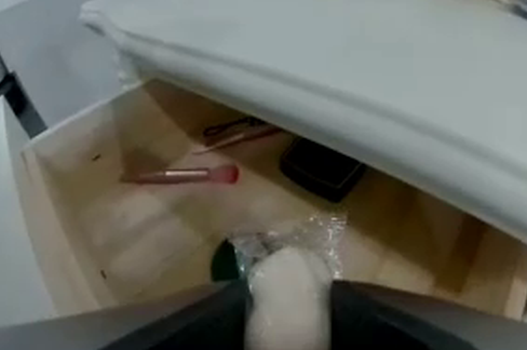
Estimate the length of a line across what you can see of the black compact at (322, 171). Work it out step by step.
Physical size ≈ 6.6 cm
Endpoints: (284, 154), (353, 185)
Size in pixels = sqrt((353 - 284)^2 + (185 - 154)^2) = 76 px
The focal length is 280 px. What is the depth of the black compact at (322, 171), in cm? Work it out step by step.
Distance from the camera = focal length * physical size / size in pixels = 280 * 6.6 / 76 = 24.3 cm
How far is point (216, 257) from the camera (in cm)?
18.8
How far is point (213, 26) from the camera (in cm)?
16.6
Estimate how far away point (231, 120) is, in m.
0.305
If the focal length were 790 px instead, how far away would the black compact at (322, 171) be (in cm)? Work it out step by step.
Distance from the camera = focal length * physical size / size in pixels = 790 * 6.6 / 76 = 68.6 cm
